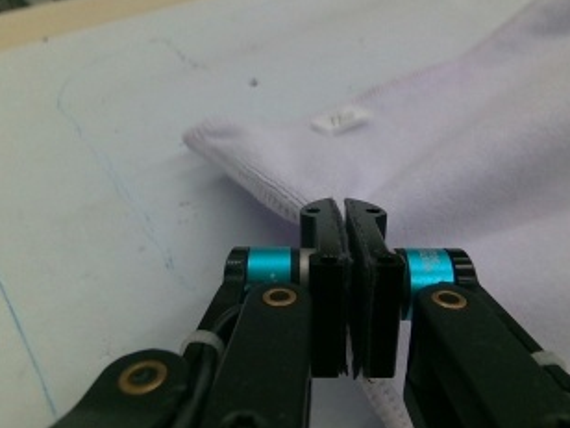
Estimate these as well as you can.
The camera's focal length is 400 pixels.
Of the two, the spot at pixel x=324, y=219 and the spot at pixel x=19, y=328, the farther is the spot at pixel x=19, y=328.
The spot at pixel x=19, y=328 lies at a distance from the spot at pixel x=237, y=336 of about 11.6 cm.
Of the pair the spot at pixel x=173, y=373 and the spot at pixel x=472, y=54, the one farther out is the spot at pixel x=472, y=54.
